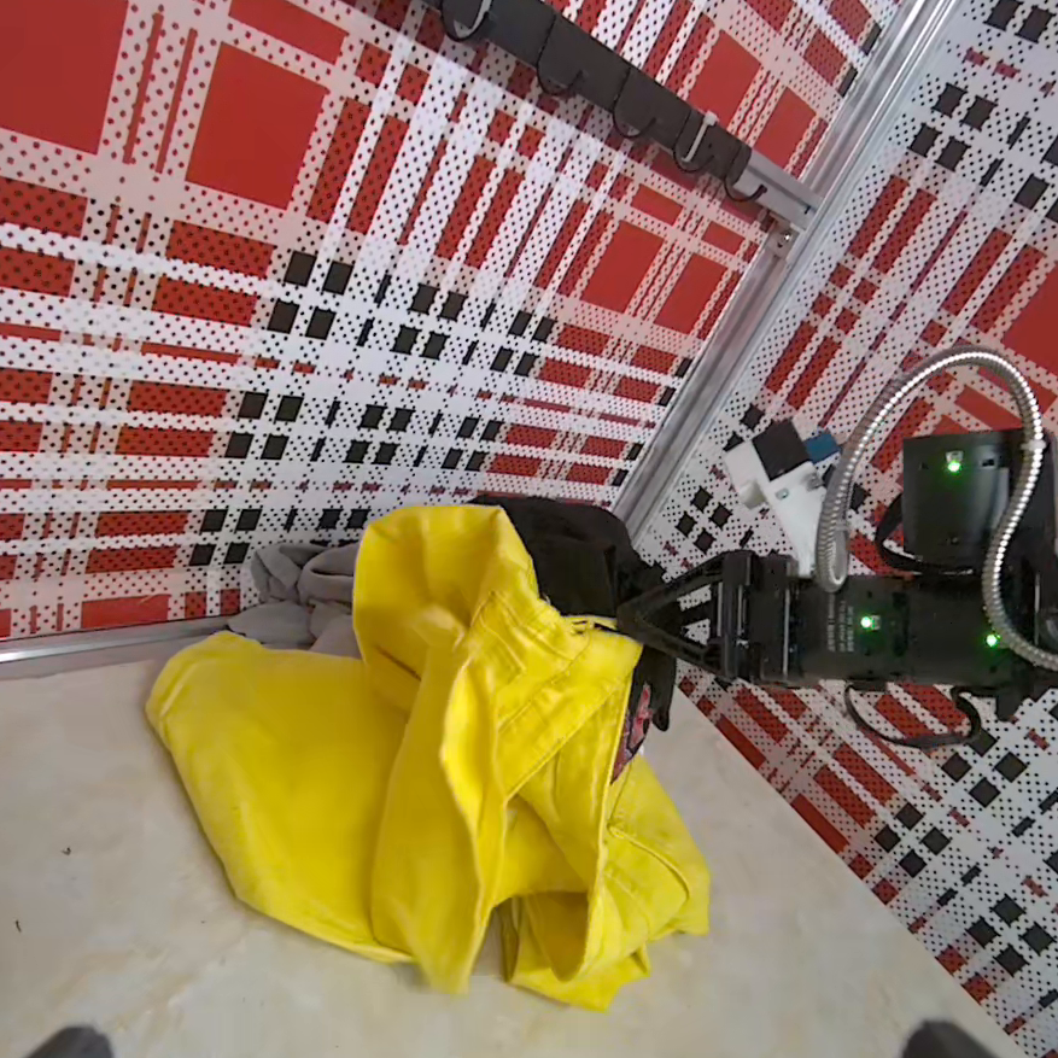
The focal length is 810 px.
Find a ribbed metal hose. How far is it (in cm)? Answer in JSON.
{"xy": [975, 358], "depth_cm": 54.0}
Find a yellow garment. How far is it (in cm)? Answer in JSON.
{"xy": [404, 795], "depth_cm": 46.0}
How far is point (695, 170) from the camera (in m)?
0.661
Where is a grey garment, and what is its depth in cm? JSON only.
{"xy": [299, 574], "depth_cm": 71.7}
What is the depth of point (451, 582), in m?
0.461
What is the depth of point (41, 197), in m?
0.420
